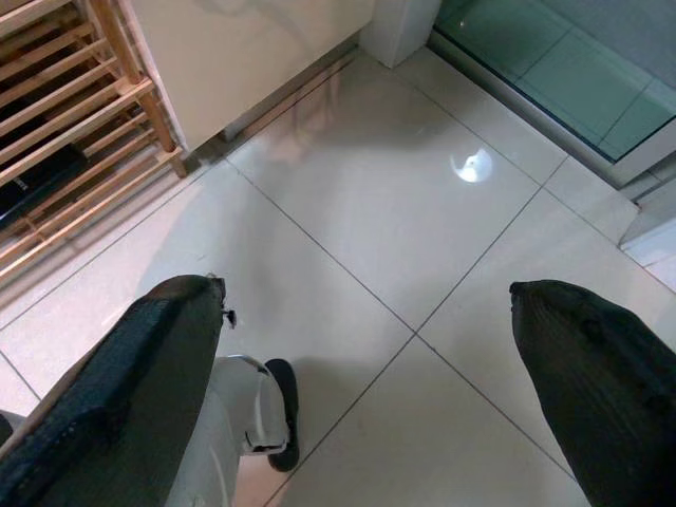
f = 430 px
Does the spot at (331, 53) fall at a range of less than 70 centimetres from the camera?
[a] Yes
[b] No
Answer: [b] No
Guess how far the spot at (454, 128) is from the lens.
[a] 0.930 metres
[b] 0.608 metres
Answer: [a] 0.930 metres
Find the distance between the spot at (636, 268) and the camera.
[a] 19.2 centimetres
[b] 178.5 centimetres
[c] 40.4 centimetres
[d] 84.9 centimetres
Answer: [d] 84.9 centimetres
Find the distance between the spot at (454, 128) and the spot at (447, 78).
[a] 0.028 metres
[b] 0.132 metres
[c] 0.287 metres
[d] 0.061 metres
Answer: [b] 0.132 metres
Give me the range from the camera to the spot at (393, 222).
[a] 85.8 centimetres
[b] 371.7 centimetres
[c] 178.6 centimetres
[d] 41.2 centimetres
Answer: [a] 85.8 centimetres
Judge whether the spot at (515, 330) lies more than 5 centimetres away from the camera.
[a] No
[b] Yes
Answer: [b] Yes
